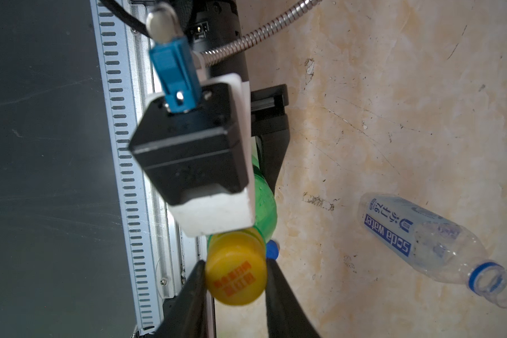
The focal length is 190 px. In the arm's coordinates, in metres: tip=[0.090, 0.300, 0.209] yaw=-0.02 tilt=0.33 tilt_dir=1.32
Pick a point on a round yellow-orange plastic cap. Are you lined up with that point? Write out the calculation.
Round yellow-orange plastic cap: pixel (235, 270)
Spot straight below the gripper: (237, 273)
Offset right in the picture ≈ -0.002 m
Offset up in the picture ≈ 0.011 m
Picture right, in the arm's axes = (cos(yaw), sin(yaw)) = (cos(-0.02), sin(-0.02)) = (1.000, -0.020)
Picture up, in the arm's axes = (-sin(yaw), cos(yaw)) = (0.020, 1.000)
Move = offset right × picture right + offset up × picture up = -0.002 × (1.000, -0.020) + 0.011 × (0.020, 1.000) = (-0.002, 0.011) m
Goal = tip + move = (0.090, 0.300) + (-0.002, 0.011) = (0.088, 0.311) m
Length of the move = √((-0.002)² + 0.011²) = 0.011 m
Lined up (within 0.02 m)? 0.011 < 0.02, so yes
